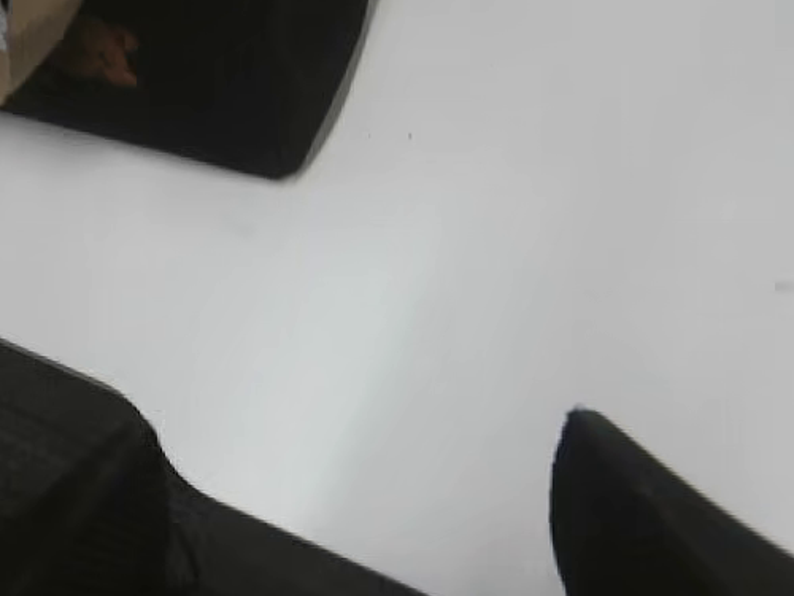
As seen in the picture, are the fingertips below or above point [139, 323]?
below
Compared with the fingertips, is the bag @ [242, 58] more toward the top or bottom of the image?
top
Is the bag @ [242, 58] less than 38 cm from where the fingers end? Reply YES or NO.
YES
